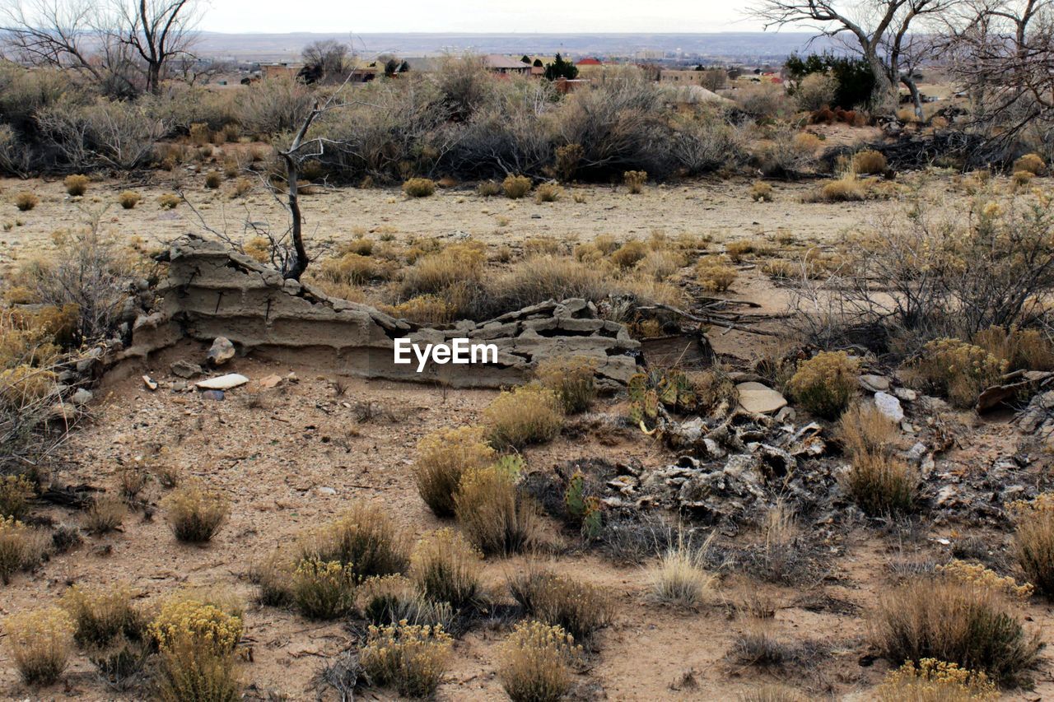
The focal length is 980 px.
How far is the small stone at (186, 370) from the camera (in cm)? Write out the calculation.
Endpoints: (170, 364), (202, 374)
True size ≈ 28.9 cm
Size in the image = √((202 − 170)² + (374 − 364)²) = 34 px
Depth = focal length × true size ÷ size in the image = 980 × 28.9 ÷ 34 = 833.0 cm
